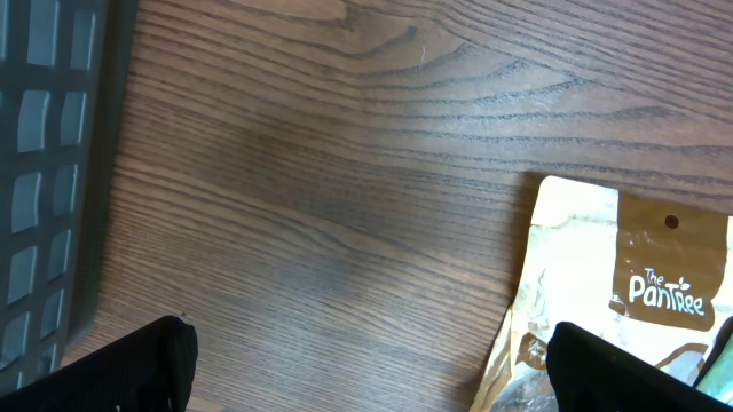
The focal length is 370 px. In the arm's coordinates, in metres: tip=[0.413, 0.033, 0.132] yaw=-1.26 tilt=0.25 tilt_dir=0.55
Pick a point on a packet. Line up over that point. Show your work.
Packet: pixel (627, 276)
Where the gripper would land: (380, 213)
Gap right in the picture ≈ 0.130 m
Gap up in the picture ≈ -0.021 m
Picture right, in the arm's axes = (cos(yaw), sin(yaw)) = (cos(-1.26), sin(-1.26)) = (0.306, -0.952)
Picture up, in the arm's axes = (-sin(yaw), cos(yaw)) = (0.952, 0.306)
Move = gap right * picture right + gap up * picture up = 0.130 * (0.306, -0.952) + (-0.021) * (0.952, 0.306) = (0.020, -0.130) m
New position = tip + move = (0.413, 0.033) + (0.020, -0.130) = (0.433, -0.097) m
Length of the move = sqrt(0.020^2 + (-0.130)^2) = 0.132 m
Lined up to begin with (within 0.02 m)? 0.132 >= 0.02, so no
